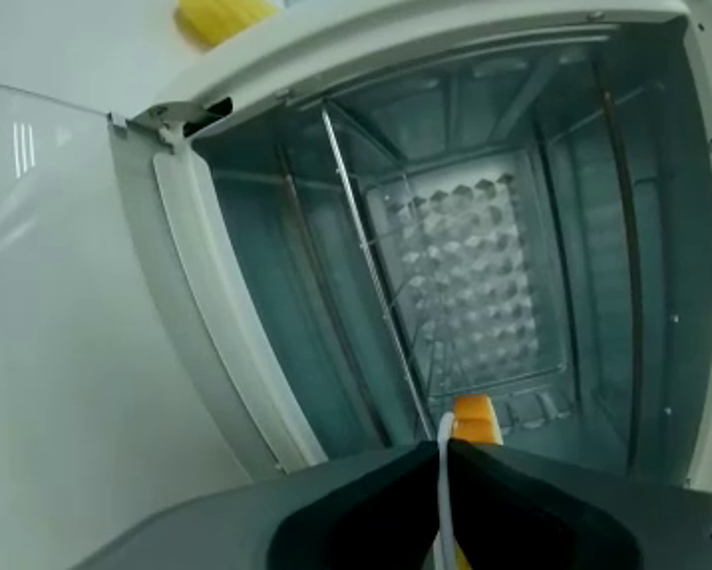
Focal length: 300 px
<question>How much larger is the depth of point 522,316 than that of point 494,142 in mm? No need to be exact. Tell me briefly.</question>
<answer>Around 66 millimetres, I think.</answer>
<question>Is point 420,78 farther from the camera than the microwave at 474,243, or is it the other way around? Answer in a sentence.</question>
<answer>It's the microwave at 474,243.</answer>
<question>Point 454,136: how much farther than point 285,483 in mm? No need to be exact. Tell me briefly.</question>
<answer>Around 141 millimetres, I think.</answer>
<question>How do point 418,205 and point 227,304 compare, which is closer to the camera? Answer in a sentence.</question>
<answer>It's point 227,304.</answer>
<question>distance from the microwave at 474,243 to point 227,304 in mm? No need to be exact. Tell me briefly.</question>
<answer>Estimated: 274 millimetres.</answer>
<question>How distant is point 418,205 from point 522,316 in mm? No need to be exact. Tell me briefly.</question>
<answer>Looks like 186 millimetres.</answer>
